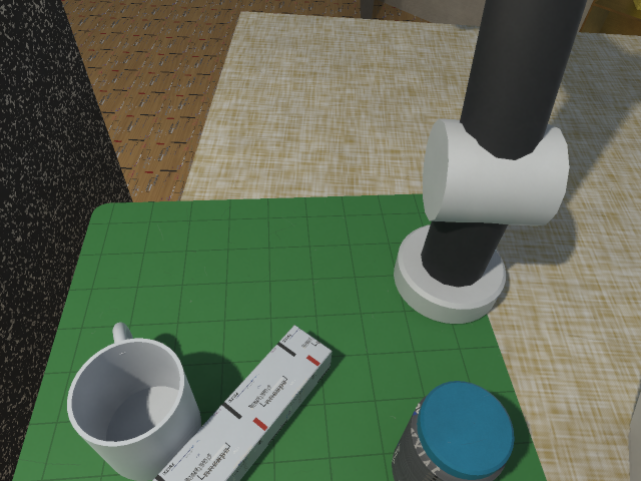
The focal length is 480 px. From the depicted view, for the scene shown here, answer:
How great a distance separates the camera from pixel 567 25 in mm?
317

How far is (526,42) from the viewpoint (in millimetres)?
320

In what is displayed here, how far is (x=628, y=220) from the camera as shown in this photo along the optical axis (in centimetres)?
59.8

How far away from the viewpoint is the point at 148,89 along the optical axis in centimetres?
225.0

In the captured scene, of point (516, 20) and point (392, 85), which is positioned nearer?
point (516, 20)

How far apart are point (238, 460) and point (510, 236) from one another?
393mm

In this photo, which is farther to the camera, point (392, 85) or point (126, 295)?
point (392, 85)

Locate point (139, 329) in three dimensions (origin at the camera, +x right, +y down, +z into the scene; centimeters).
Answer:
(-17.6, 8.7, 47.1)

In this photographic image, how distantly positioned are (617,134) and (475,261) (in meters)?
0.43

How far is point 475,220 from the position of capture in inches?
15.59

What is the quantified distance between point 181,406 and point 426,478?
0.18 m

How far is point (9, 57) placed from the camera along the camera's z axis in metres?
0.78

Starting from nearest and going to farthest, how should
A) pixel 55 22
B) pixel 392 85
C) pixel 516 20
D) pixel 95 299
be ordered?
pixel 516 20
pixel 95 299
pixel 392 85
pixel 55 22

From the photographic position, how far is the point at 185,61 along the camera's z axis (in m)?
2.42

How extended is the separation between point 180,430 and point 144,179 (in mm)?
1648

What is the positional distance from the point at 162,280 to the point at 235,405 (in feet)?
0.59

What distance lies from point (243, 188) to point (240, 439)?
0.32 metres

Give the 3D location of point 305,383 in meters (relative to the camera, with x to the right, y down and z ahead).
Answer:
(-0.012, 0.120, 0.408)

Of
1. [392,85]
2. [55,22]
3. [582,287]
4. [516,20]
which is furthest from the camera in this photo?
[55,22]

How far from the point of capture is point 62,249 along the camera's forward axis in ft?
3.22

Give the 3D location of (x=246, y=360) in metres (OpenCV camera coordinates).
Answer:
(-0.069, 0.113, 0.455)

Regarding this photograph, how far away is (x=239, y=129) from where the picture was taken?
2.237ft

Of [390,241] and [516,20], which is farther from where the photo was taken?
[390,241]
